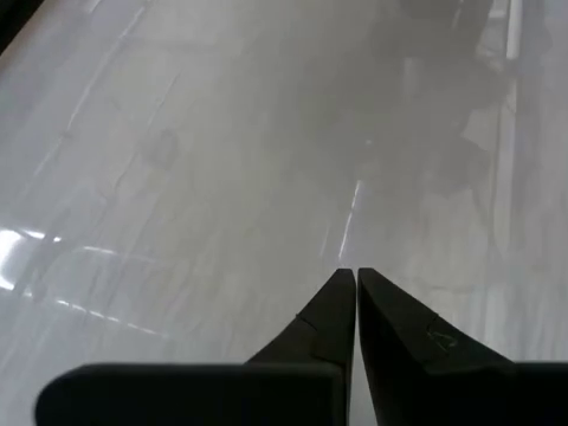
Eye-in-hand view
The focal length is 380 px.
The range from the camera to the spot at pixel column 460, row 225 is 167 mm.
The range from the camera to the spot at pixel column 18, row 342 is 181 mm.
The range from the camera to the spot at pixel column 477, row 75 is 201 mm.
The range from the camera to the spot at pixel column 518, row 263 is 155 mm.
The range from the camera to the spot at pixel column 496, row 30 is 213 mm.
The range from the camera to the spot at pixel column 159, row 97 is 233 mm.
